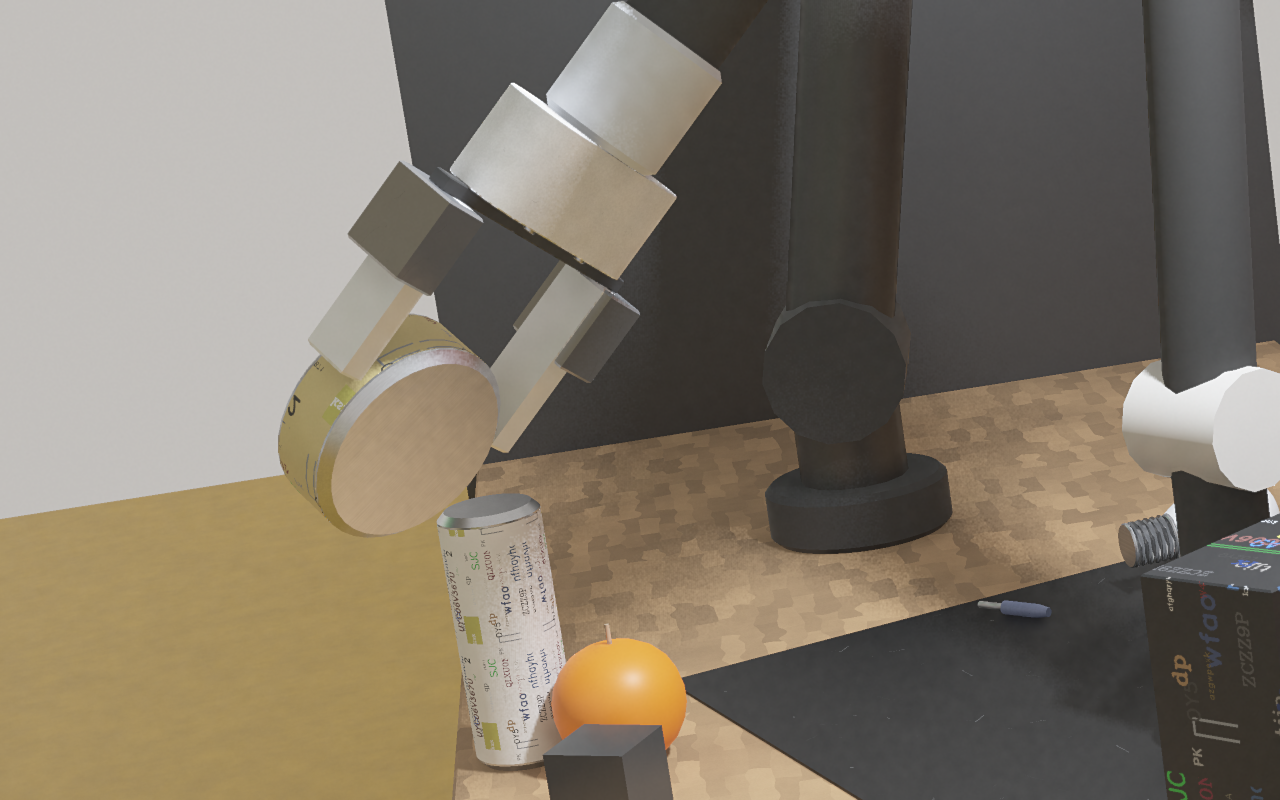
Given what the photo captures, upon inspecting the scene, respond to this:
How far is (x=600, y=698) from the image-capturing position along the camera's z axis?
1.49 metres

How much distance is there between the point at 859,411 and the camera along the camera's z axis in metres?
1.84

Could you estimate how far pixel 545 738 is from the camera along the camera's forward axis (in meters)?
1.54

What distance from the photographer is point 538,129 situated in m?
1.11

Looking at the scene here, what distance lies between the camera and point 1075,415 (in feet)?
6.93

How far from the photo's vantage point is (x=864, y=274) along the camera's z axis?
6.023ft

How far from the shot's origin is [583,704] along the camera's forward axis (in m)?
1.49

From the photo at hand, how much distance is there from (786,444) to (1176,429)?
800mm

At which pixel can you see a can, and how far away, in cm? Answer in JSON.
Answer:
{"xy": [391, 431], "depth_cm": 114.4}

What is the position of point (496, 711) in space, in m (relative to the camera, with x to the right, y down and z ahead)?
(-0.072, 0.157, 1.532)

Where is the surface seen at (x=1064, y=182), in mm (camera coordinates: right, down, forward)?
(311, -159, 2222)

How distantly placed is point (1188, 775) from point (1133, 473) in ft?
2.59

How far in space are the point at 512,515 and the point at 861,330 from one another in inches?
15.00

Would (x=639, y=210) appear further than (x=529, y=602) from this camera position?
No

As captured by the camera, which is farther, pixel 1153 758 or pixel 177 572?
pixel 177 572

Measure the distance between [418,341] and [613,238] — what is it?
86mm

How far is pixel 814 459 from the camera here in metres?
1.87

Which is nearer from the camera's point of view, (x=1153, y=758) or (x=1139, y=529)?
(x=1153, y=758)
